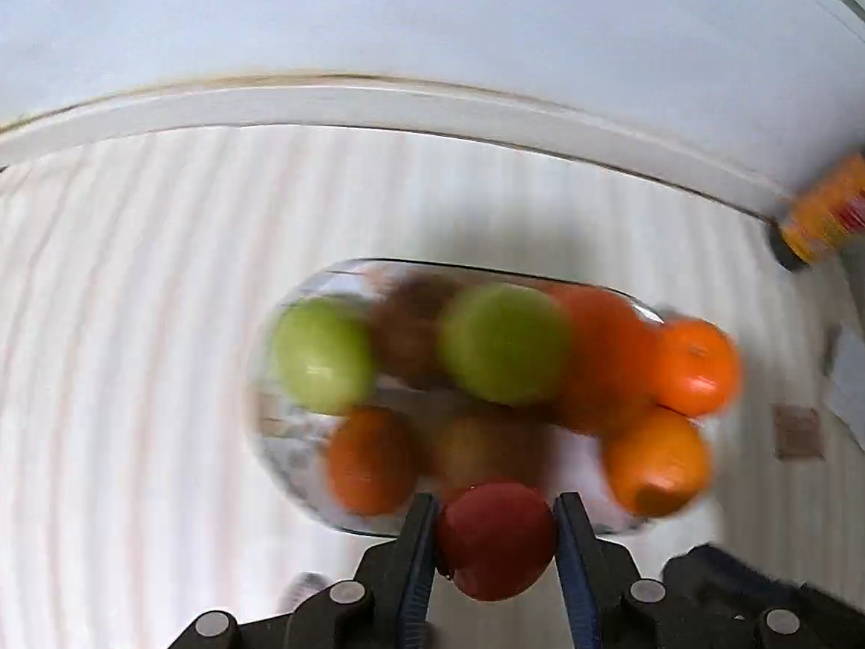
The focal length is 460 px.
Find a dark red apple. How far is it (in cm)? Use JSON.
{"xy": [495, 533], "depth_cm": 10.4}
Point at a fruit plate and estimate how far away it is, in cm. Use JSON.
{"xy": [289, 436], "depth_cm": 22.8}
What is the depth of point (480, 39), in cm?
24.8
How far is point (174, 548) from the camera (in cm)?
21.3
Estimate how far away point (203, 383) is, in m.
0.241
